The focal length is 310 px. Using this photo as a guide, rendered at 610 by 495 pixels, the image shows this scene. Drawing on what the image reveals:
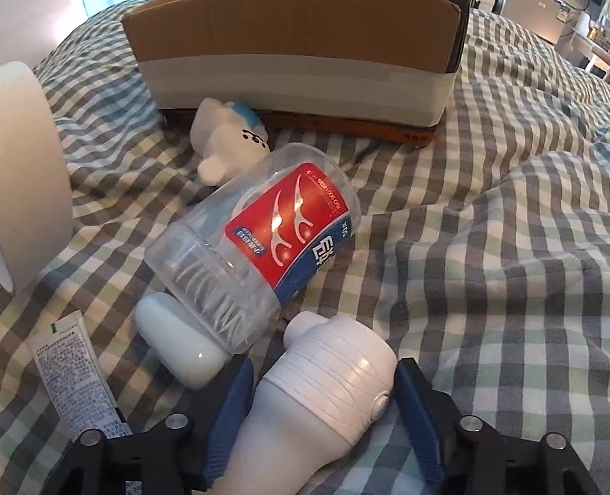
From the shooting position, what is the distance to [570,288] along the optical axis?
0.091 metres

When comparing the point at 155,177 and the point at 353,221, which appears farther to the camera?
the point at 155,177

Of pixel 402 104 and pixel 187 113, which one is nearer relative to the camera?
pixel 402 104

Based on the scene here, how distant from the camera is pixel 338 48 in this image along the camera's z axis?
14.4 cm

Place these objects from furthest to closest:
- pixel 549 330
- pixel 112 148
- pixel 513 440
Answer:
pixel 112 148, pixel 549 330, pixel 513 440

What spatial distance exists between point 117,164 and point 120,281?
9.3cm

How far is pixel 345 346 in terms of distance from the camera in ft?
0.324

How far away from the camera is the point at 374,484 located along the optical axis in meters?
0.073

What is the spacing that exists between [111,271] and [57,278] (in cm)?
3.0

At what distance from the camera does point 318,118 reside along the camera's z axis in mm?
196

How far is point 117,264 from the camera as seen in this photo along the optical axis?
13.8 centimetres

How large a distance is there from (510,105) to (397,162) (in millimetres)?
153

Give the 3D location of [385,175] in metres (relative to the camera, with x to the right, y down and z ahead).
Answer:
(0.049, -0.046, 0.185)

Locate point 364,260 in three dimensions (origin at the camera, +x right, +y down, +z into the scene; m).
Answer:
(0.030, 0.006, 0.155)

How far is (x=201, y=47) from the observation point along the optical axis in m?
0.158

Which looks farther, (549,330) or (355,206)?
(355,206)

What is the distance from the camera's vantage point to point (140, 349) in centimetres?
12.8

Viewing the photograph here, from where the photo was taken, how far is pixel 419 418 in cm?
7.5

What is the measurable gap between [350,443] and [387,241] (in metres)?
0.103

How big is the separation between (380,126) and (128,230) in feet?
0.552

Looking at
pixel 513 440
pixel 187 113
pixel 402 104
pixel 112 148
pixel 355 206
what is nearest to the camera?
pixel 513 440

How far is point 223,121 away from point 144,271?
0.325 feet

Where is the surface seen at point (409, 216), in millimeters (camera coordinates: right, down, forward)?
(57, -18, 161)
